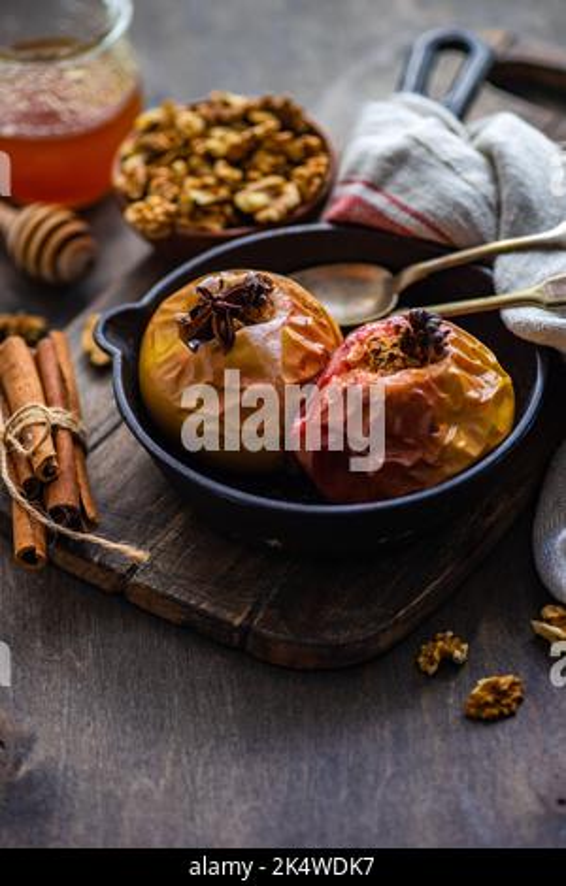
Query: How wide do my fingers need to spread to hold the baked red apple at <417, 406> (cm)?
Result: 7.9 cm.
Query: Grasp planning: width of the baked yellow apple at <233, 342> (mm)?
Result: 73 mm.
